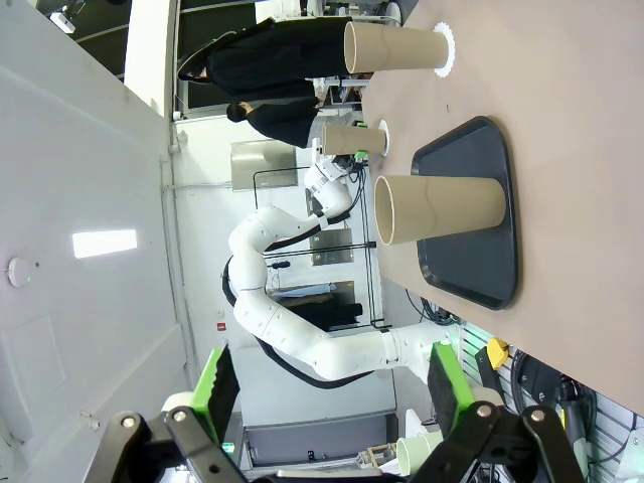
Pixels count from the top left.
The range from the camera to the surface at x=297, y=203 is 4.6 m.
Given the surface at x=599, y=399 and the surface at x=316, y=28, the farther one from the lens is the surface at x=316, y=28.
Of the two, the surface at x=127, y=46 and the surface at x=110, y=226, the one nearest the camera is the surface at x=110, y=226.
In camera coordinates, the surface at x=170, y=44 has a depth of 4.1 m.
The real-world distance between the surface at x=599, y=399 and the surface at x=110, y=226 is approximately 3.4 m.
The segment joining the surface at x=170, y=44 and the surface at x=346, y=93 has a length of 2.7 m.
